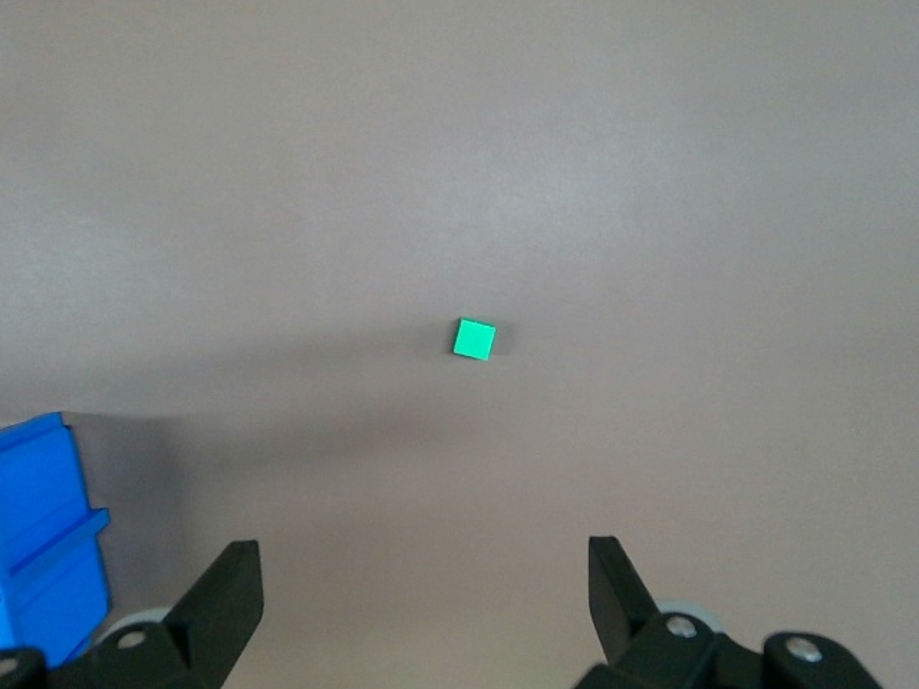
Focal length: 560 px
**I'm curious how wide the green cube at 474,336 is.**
Approx. 3.9 cm

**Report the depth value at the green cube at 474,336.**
Approx. 57.3 cm

